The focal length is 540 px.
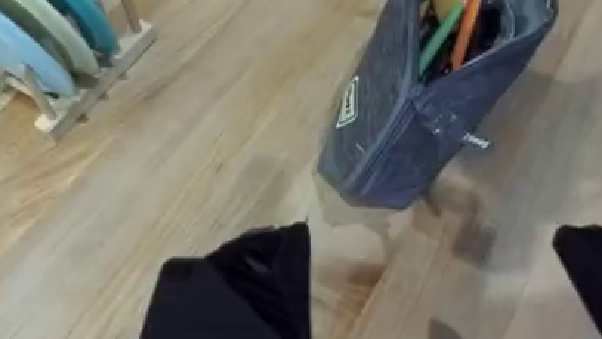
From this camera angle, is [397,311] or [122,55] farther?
[122,55]

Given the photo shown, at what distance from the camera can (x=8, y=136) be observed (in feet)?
1.372

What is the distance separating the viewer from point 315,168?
1.368 ft

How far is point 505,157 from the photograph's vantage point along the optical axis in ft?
1.410

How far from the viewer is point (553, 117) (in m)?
0.453

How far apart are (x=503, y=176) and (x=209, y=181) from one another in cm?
22.9

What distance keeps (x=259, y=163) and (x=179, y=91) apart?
9.5 cm

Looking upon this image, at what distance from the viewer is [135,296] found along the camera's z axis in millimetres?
361

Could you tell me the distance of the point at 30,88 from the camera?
387 millimetres

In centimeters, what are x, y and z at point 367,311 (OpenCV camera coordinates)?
(4.5, 9.7, 36.2)

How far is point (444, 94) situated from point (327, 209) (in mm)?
118

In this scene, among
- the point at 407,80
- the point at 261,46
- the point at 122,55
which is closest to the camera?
the point at 407,80

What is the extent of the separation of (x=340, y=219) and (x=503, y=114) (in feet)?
0.565

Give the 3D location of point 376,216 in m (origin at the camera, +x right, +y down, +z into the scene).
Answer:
(0.056, 0.035, 0.398)

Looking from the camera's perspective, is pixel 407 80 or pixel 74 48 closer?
pixel 407 80

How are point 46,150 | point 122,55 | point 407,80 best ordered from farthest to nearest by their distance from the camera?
point 122,55, point 46,150, point 407,80

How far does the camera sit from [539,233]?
0.397 meters

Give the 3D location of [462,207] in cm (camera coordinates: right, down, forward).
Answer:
(12.3, 2.9, 40.5)

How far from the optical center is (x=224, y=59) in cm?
46.6

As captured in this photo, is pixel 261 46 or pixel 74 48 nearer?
pixel 74 48

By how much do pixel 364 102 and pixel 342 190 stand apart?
0.216 feet

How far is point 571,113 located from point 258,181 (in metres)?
0.272

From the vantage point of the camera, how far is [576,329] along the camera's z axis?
14.25 inches
